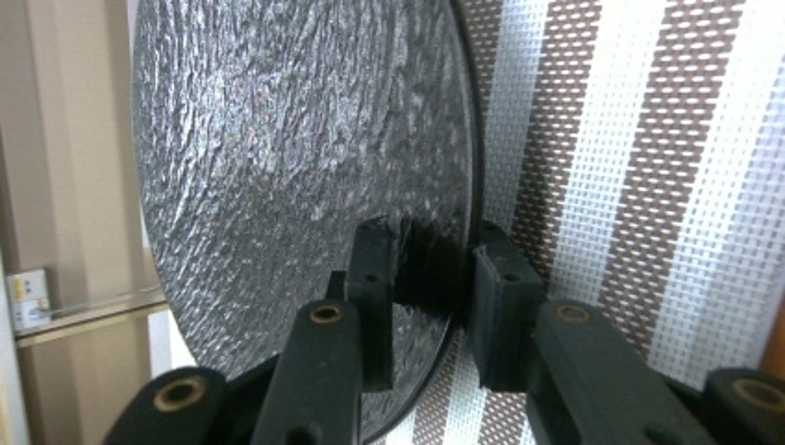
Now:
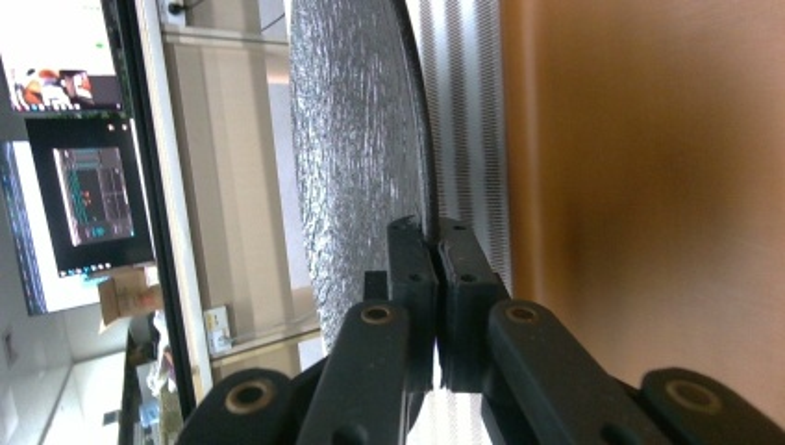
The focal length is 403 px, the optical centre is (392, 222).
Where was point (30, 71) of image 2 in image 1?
out of view
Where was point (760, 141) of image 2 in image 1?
out of view
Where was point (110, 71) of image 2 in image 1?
out of view
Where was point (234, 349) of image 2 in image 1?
[54, 323]
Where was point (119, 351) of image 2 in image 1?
out of view
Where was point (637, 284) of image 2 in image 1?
out of view
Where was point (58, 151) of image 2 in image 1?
out of view
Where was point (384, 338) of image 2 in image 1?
on the gripper
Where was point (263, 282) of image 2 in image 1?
[104, 242]
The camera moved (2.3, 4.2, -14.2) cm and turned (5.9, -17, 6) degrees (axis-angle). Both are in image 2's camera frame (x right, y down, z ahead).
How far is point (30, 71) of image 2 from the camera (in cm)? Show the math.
In image 1: out of view, so can't triangulate
Depth by eye ≈ 158.4 cm
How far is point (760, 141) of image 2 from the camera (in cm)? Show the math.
In image 1: out of view, so can't triangulate
Depth by eye ≈ 11.7 cm
